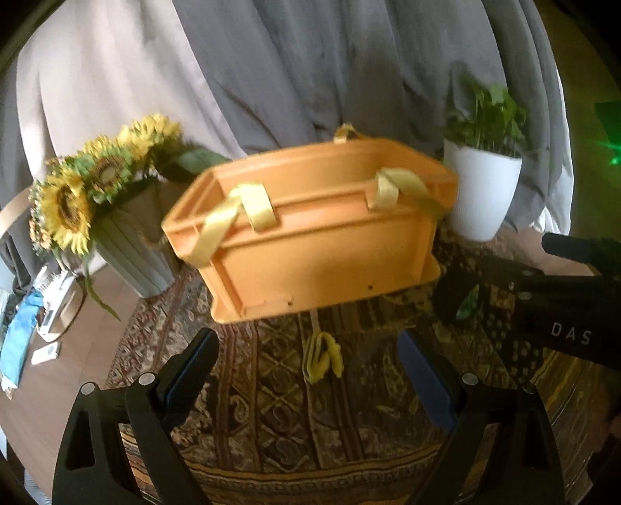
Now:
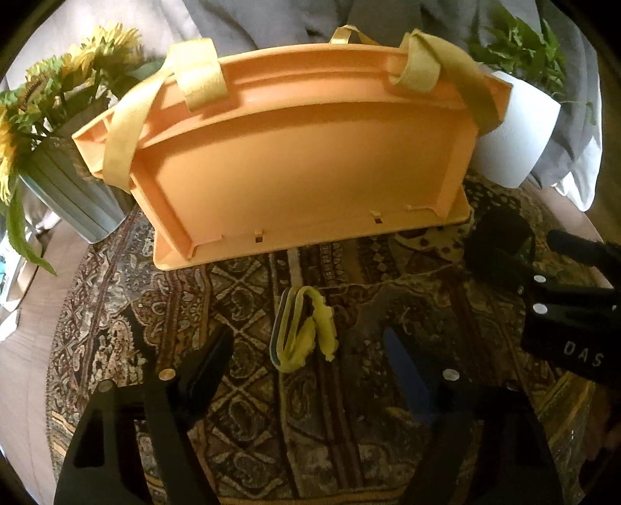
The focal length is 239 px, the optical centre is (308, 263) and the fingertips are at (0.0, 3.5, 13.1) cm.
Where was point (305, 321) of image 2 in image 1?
[323, 354]
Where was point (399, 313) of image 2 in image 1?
[385, 347]
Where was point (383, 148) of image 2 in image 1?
[368, 243]
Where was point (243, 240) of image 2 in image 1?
[279, 304]
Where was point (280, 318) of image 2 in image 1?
[307, 352]
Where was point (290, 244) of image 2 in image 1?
[311, 306]
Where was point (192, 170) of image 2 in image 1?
[247, 260]
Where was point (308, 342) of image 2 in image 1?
[325, 366]
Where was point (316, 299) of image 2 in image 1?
[329, 340]
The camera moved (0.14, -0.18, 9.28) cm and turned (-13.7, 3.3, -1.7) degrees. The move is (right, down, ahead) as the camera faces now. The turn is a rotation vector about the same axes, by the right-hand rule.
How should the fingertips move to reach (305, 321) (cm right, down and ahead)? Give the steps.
Same point in image 1: (323, 354)
Lens distortion: too large to triangulate
Depth by eye ~ 14.4 cm
Right of the camera = (x - centre x) * depth / focal length = (305 - 308) * 14.4 / 239 = -0.2 cm
Down from the camera = (y - centre y) * depth / focal length = (321 - 263) * 14.4 / 239 = 3.5 cm
From the fingertips = (right, down, depth) - fingertips = (-0.2, 3.5, 14.4) - (0.0, 3.5, 13.1) = (-0.2, 0.0, 1.3) cm
Between the fingers? maybe
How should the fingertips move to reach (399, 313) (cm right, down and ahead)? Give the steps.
Same point in image 1: (385, 347)
Lens distortion: too large to triangulate
Depth by eye ~ 15.1 cm
Right of the camera ~ 6.2 cm
Down from the camera ~ 3.3 cm
From the fingertips = (right, down, depth) - fingertips = (6.2, 3.3, 15.1) - (0.0, 3.5, 13.1) = (6.2, -0.2, 2.0) cm
Between the fingers? no
